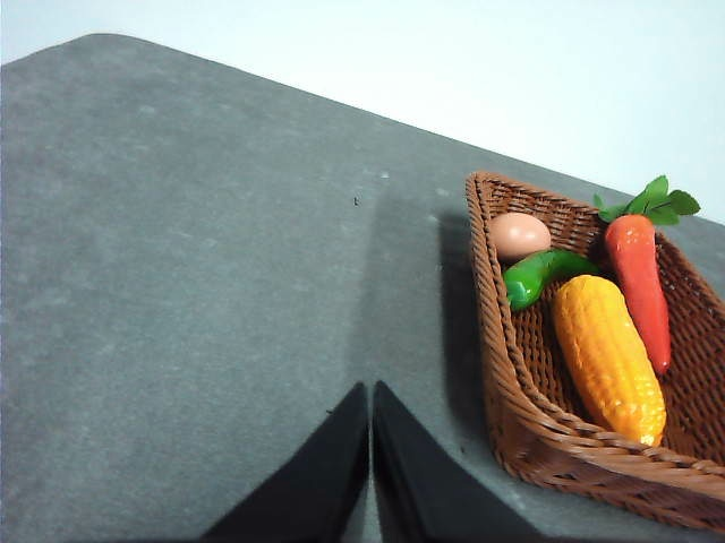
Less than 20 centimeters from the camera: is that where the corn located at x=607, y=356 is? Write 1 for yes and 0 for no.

0

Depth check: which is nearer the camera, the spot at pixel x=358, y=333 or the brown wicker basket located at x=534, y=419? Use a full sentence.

Of the spot at pixel x=358, y=333 and the brown wicker basket located at x=534, y=419, the camera is closer to the brown wicker basket located at x=534, y=419.

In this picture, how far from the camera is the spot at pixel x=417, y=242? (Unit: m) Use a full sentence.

The spot at pixel x=417, y=242 sits 0.453 meters from the camera.

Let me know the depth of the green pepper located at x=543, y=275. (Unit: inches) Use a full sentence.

In camera coordinates, the green pepper located at x=543, y=275 has a depth of 15.1 inches.

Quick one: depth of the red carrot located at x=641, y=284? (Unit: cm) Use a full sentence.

Measured from the camera, the red carrot located at x=641, y=284 is 40.1 centimeters away.

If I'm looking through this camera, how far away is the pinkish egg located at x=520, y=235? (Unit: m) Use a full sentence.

Measured from the camera, the pinkish egg located at x=520, y=235 is 0.421 meters away.

